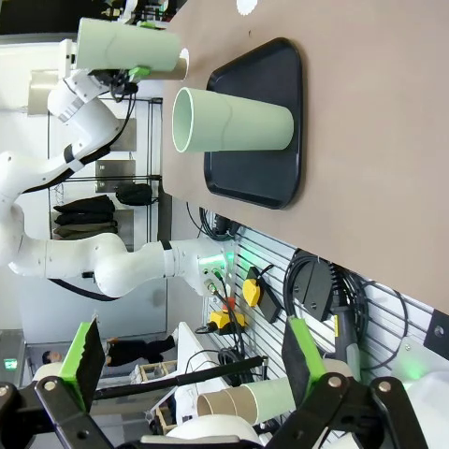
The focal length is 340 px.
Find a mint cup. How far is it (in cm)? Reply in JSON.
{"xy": [211, 121], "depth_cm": 40.5}
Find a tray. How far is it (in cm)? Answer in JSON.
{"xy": [263, 178], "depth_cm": 54.5}
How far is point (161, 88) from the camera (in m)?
4.03
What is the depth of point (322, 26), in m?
0.36
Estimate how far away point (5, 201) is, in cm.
74.4
